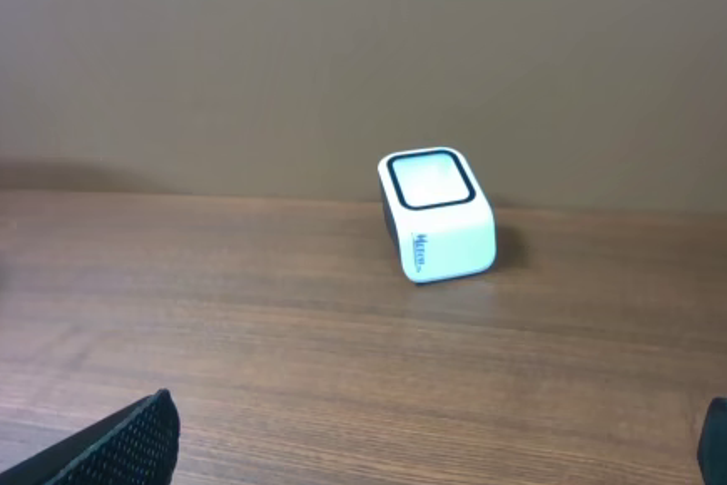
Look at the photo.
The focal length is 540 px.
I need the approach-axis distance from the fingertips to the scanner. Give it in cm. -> Around 37.2 cm
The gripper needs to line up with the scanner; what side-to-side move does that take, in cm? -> 0.5 cm left
